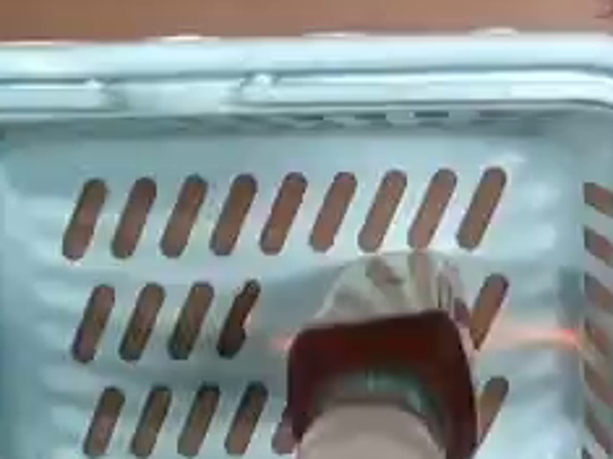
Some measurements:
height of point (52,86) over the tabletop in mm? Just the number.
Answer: 176
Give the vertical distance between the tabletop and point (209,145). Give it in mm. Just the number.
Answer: 0
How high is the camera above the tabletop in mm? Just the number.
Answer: 443
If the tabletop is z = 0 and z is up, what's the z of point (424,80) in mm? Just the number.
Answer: 177
